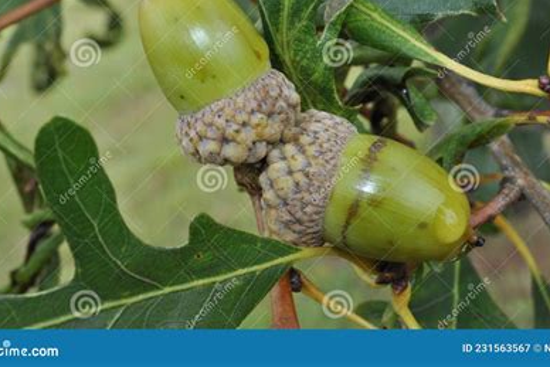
[request] Using depth, how far is the surface at [294, 2] from the surface at [458, 230] (mm)?
[reply] Around 36 mm.
[request] i need the depth for the acorn cap located at [304, 177]
Report lengths in mm.
[reply] Around 196 mm.
[request] Where along the depth axis is the green acorn located at [362, 193], counting from the camera (mm)?
[reply] Around 195 mm.
[request] What's the depth of the surface at [294, 2] in this frame (mm)?
[reply] Around 202 mm.
[request] Checking: how far is the surface at [458, 230] from my camera right now (mm)?
[reply] Around 196 mm.
[request] How far from the camera would you say the surface at [180, 294] is (mm)?
[reply] Around 199 mm.
[request] Work out how far the surface at [141, 277] is from the camera's viewpoint. Report lengths in mm.
[reply] Around 198 mm.
[request] how far is the acorn cap located at [304, 177] from the green acorn located at [362, 193] in real life
Report lengths in mm.
[reply] Around 7 mm.
